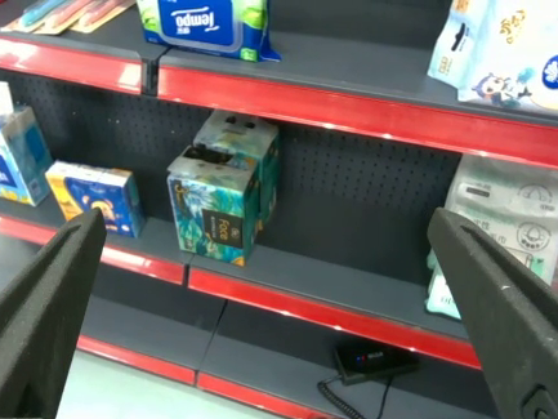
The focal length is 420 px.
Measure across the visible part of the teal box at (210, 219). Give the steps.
Actual span ≈ 19.4 cm
Endpoints: (208, 257), (216, 152)
Span in the image = √((216 − 208)² + (257 − 152)²) = 105 px
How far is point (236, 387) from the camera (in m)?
0.973
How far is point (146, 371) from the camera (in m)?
1.044
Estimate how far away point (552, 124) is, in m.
0.421
